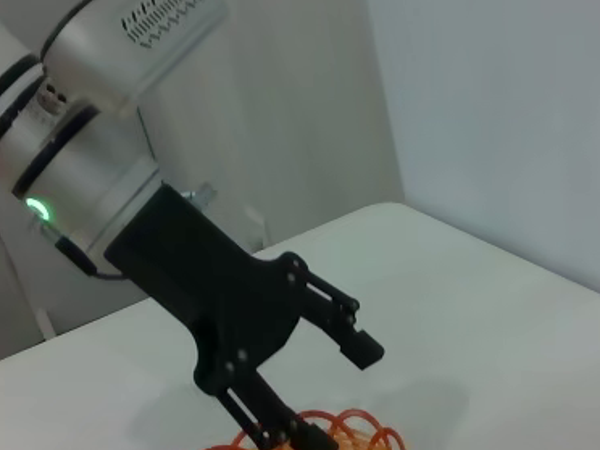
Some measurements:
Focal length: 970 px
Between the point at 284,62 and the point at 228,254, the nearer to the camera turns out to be the point at 228,254.
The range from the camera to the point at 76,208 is 0.43 m.
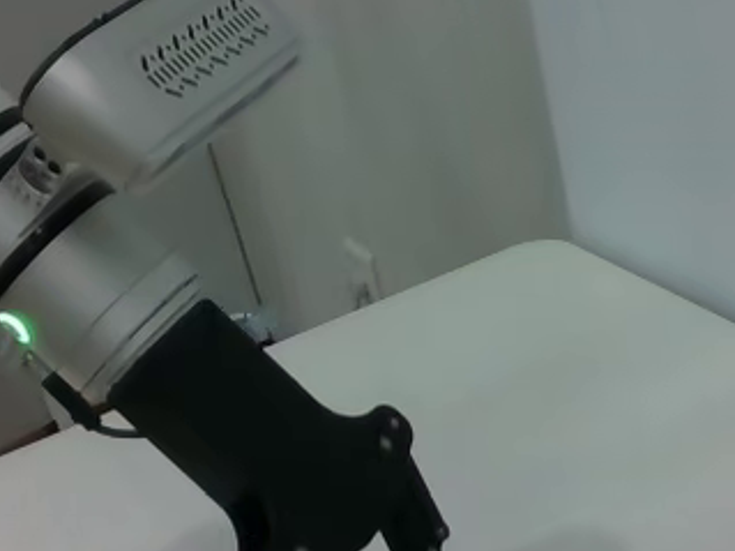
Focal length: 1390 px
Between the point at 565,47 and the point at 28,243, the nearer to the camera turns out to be the point at 28,243.
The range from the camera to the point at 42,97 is 0.39 m.
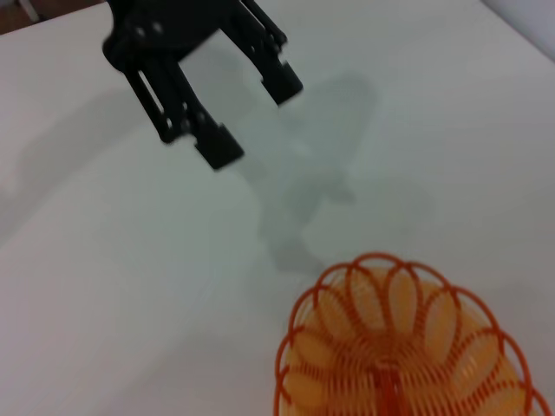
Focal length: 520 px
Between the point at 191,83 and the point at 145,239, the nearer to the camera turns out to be the point at 145,239.
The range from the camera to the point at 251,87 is 0.51 m.
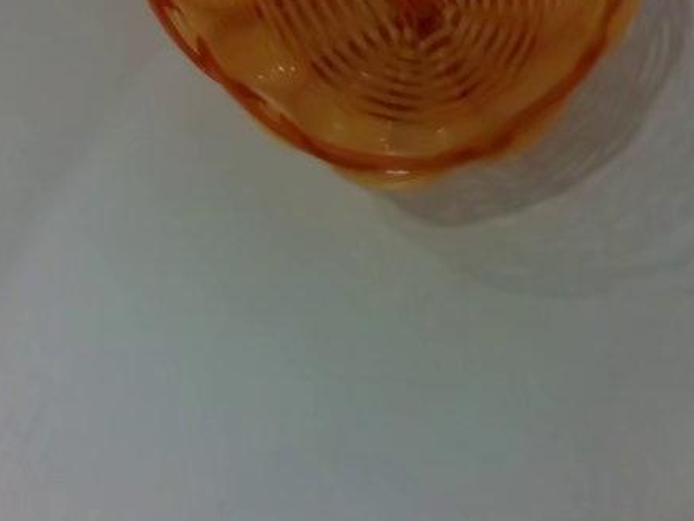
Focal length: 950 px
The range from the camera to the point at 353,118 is 0.25 m.
